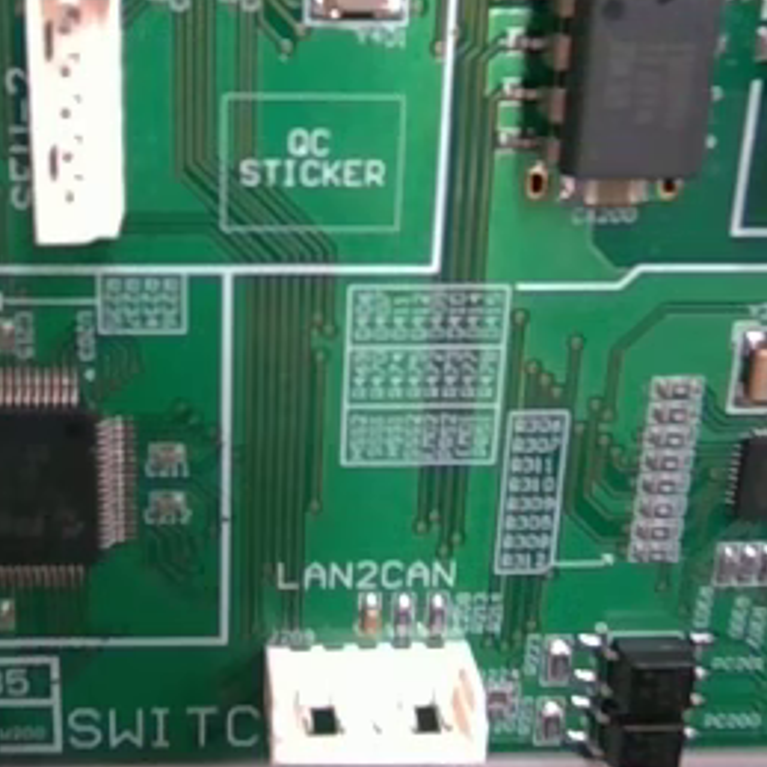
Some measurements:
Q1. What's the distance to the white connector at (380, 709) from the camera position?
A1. Looks like 6.7 centimeters.

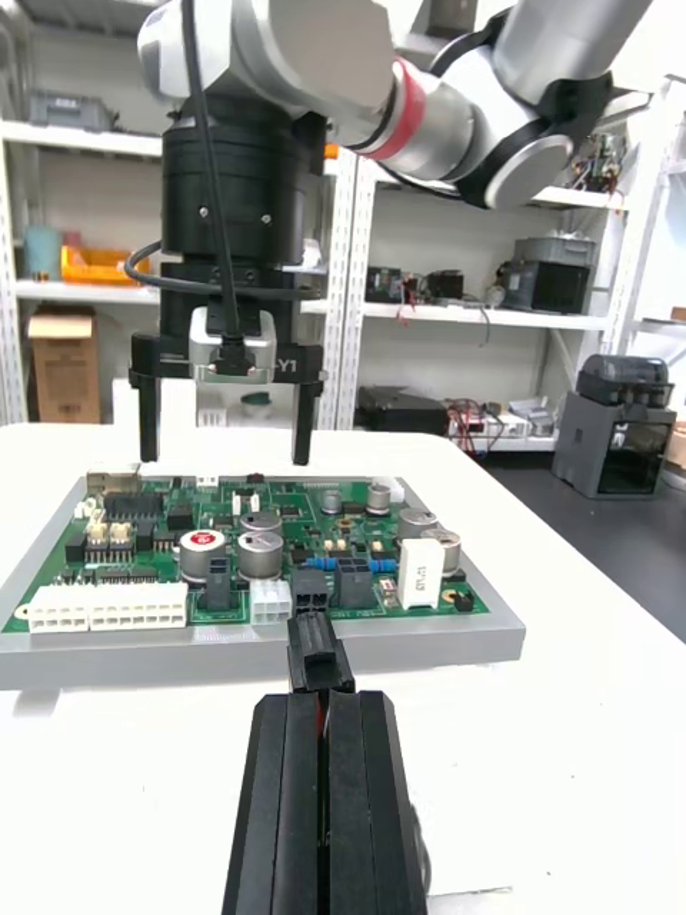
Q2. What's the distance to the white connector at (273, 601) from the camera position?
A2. Looks like 20.3 centimeters.

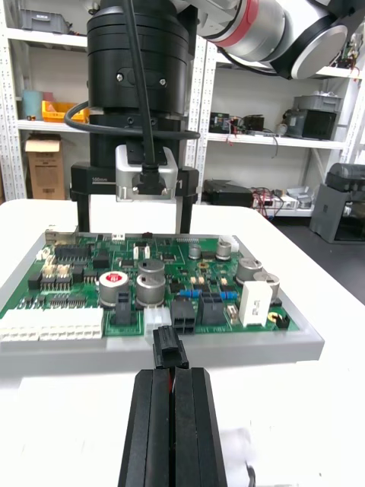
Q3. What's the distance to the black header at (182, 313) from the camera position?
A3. Looks like 16.4 centimeters.

